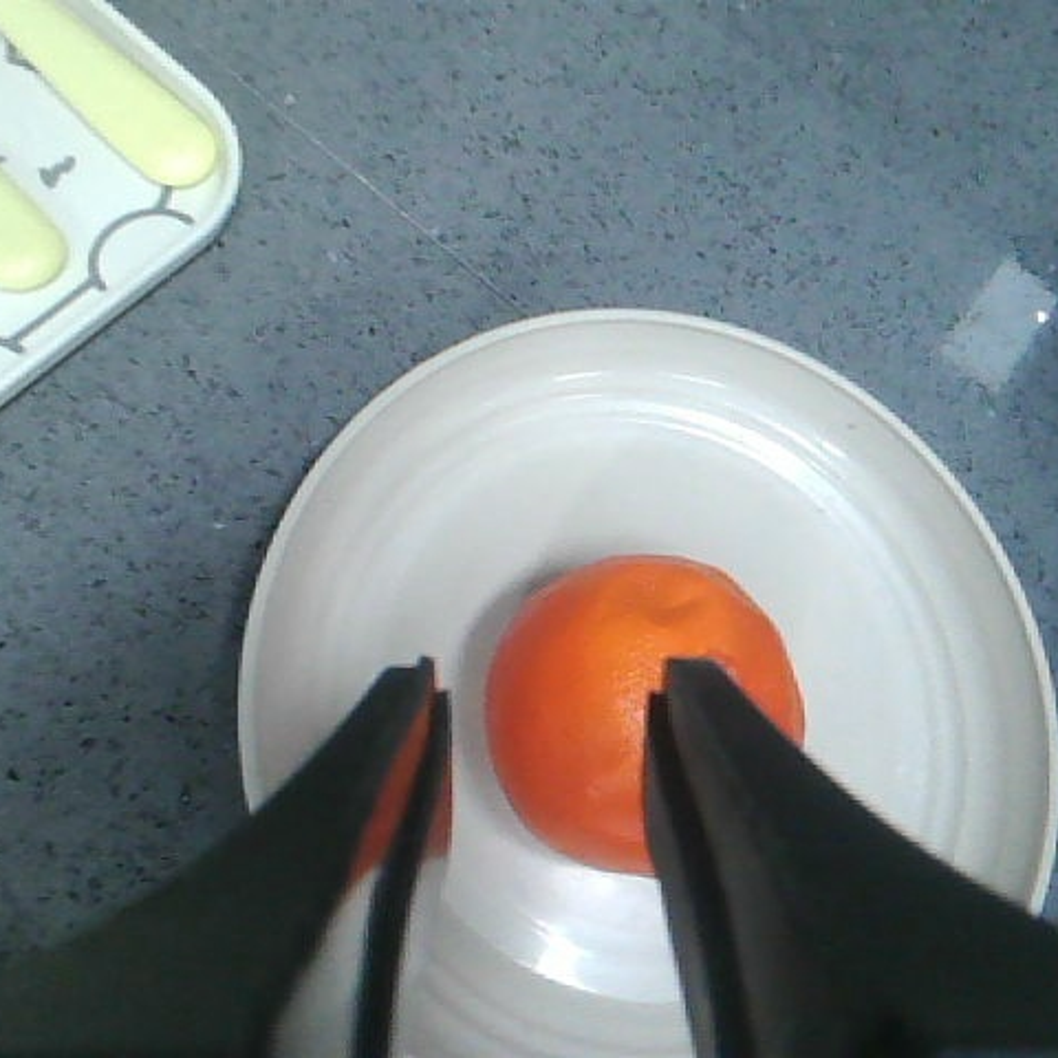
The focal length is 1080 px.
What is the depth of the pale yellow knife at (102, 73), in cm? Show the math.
Real size ≈ 2.0 cm
Endpoints: (72, 107), (121, 53)
Size in pixels = √((121 - 72)² + (107 - 53)²) = 73 px
Depth = focal length · real size / size in pixels = 1080 · 2.0 / 73 = 29.6 cm
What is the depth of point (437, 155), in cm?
32.4
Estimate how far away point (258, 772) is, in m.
0.23
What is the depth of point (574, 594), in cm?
23.4
